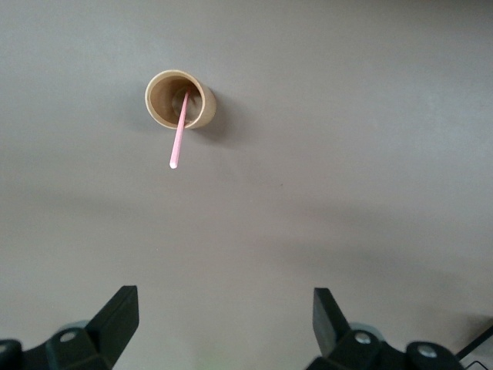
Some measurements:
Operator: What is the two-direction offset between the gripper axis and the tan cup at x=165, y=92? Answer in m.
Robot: It's 0.12 m left and 0.17 m up.
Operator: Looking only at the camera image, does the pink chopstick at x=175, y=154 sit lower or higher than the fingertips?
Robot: In the camera image, the pink chopstick at x=175, y=154 appears higher than the fingertips.
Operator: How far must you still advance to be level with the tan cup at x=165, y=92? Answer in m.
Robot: Something like 0.32 m.
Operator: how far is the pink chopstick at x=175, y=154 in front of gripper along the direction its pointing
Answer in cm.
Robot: The pink chopstick at x=175, y=154: 24 cm.
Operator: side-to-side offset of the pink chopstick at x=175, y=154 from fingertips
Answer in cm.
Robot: Approximately 8 cm left.
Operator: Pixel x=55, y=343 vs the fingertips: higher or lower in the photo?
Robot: In the photo, pixel x=55, y=343 appears lower than the fingertips.
